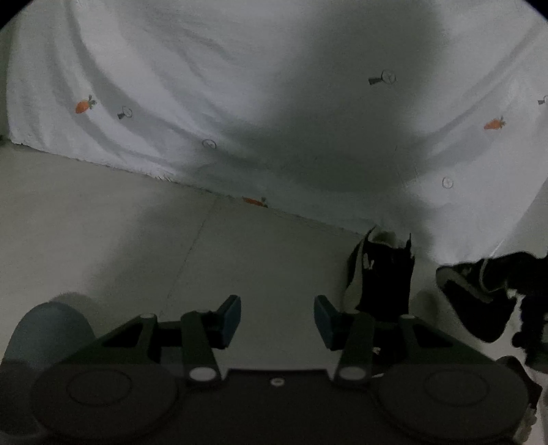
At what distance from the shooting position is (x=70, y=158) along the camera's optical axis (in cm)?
43.3

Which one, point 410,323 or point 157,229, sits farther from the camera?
point 157,229

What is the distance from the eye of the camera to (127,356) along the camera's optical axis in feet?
0.201

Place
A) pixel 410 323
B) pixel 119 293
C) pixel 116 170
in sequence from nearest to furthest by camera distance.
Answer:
pixel 410 323 → pixel 119 293 → pixel 116 170

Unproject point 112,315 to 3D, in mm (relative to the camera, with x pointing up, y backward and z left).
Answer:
(-85, -228, 182)

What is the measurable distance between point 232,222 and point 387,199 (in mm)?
326

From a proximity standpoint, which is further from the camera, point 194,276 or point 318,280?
point 318,280

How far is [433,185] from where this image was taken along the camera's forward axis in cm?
48.4

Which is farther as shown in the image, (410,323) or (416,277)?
(416,277)

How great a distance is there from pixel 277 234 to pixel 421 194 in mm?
336

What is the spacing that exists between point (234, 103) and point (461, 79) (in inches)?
17.31

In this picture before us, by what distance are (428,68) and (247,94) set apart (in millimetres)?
335

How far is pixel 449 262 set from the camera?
555 mm

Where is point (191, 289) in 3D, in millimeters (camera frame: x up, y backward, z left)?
(-63, -293, 107)

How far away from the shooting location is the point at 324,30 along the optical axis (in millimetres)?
310

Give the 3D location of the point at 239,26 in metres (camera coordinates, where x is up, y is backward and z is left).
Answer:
(0.343, -0.308, 0.066)

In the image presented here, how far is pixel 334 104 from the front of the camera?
15.60 inches

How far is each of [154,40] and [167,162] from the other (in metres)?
0.249

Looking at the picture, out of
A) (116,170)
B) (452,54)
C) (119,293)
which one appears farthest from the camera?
(116,170)

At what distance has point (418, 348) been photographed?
0.222ft

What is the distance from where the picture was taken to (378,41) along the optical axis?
1.028 ft

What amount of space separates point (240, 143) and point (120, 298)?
333 millimetres

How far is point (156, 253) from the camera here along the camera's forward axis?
1.044 ft
